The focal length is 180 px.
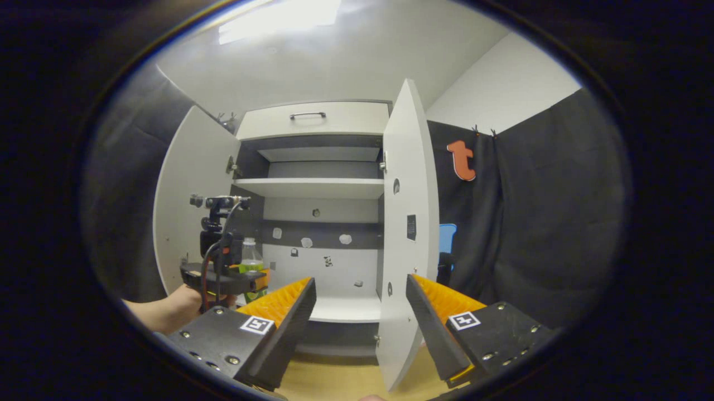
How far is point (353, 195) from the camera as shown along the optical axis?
690mm

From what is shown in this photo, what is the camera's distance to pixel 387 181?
17.44 inches

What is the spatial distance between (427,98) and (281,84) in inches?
76.12

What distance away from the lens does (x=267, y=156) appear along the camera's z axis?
0.67 metres

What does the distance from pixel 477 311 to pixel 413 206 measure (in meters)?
0.20

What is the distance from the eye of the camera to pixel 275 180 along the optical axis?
48.9 cm

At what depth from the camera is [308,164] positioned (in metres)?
0.77

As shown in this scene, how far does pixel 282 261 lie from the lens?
2.310 feet

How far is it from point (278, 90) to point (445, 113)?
6.936ft

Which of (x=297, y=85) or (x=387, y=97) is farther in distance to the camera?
(x=387, y=97)

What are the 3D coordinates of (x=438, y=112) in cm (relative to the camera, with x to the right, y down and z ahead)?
(107.3, -139.8, 190.4)

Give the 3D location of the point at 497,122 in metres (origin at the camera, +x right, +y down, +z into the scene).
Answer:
(1.162, -0.783, 0.997)

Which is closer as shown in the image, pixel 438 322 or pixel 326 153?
pixel 438 322

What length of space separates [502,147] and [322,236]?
1350 millimetres

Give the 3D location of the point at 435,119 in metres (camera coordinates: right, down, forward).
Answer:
(1.035, -1.296, 1.977)

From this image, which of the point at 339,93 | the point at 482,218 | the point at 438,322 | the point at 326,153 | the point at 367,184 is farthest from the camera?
the point at 339,93

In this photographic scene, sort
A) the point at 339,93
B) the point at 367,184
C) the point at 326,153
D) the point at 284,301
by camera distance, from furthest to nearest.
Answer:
1. the point at 339,93
2. the point at 326,153
3. the point at 367,184
4. the point at 284,301

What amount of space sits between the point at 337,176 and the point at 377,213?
25.8cm

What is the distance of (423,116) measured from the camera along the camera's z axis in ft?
0.77

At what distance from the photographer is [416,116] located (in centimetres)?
23.2

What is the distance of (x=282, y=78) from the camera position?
1451 millimetres

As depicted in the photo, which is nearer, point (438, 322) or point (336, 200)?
point (438, 322)

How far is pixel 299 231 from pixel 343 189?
12.40 inches
